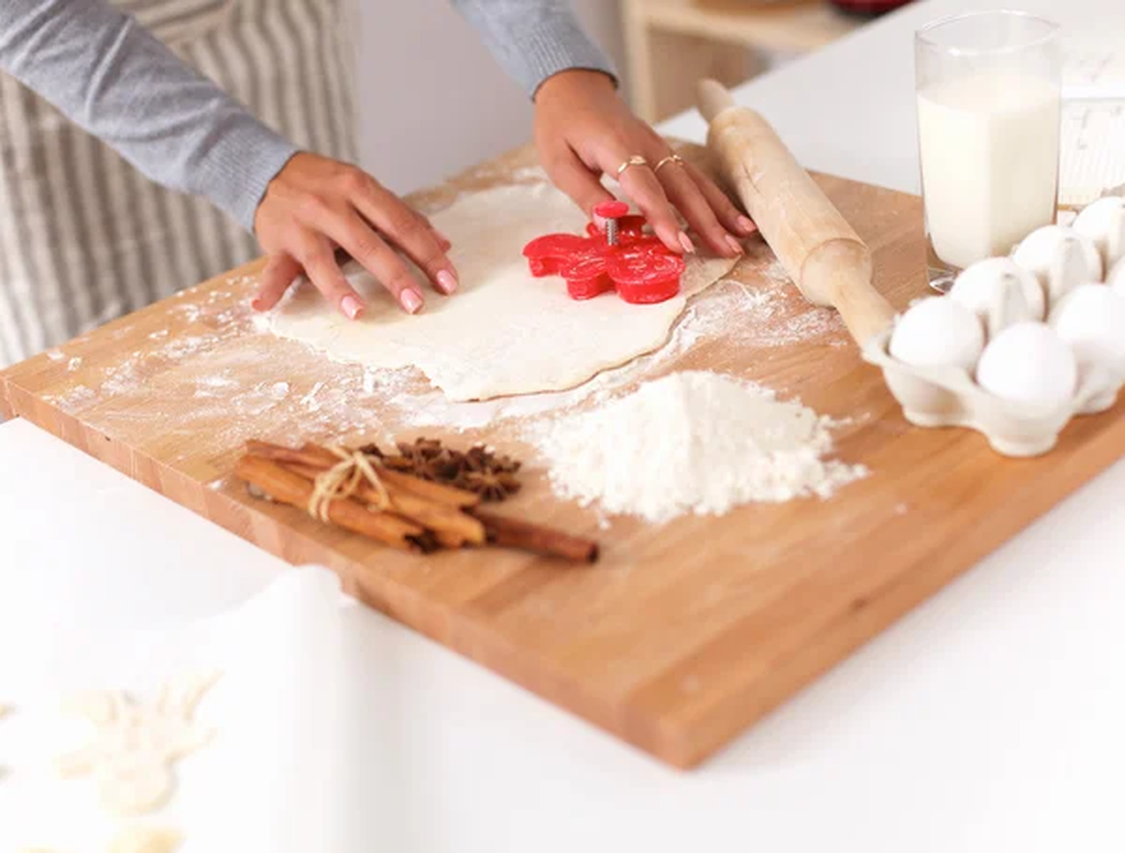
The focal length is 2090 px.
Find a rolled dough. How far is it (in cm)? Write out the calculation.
Location: (495, 308)
Opposite edges: (270, 327), (732, 267)
Size in the image = √((732 − 270)² + (327 − 267)²) = 466 px
Actual size ≈ 28.2 cm
Depth = focal length × actual size ÷ size in the image = 2090 × 28.2 ÷ 466 = 126.5 cm
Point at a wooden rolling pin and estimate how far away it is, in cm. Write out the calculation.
Location: (794, 214)
Opposite edges: (702, 83), (878, 332)
Size in the image = √((878 − 702)² + (332 − 83)²) = 305 px
Actual size ≈ 18.2 cm
Depth = focal length × actual size ÷ size in the image = 2090 × 18.2 ÷ 305 = 124.7 cm
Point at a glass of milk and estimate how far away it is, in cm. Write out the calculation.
Location: (987, 134)
Opposite edges: (945, 289), (998, 12)
Size in the image = √((998 − 945)² + (289 − 12)²) = 282 px
Actual size ≈ 15.8 cm
Depth = focal length × actual size ÷ size in the image = 2090 × 15.8 ÷ 282 = 117.1 cm
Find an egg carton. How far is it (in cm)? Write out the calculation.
Location: (1011, 306)
Opposite edges: (944, 426), (1124, 203)
Size in the image = √((1124 − 944)² + (426 − 203)²) = 287 px
Actual size ≈ 14.7 cm
Depth = focal length × actual size ÷ size in the image = 2090 × 14.7 ÷ 287 = 107.0 cm
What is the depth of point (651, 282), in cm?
125.5
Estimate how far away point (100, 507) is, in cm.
117.0
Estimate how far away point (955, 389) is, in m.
1.04
